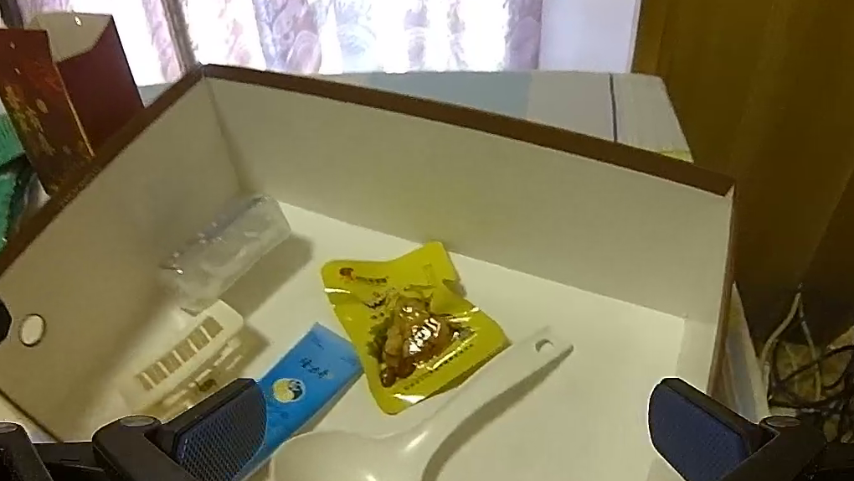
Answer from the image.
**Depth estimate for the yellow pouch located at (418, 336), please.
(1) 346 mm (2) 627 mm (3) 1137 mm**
1

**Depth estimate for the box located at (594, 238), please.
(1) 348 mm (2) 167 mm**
1

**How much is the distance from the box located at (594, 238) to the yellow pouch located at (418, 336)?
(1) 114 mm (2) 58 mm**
1

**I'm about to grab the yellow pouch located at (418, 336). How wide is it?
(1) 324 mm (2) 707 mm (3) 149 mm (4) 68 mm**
4

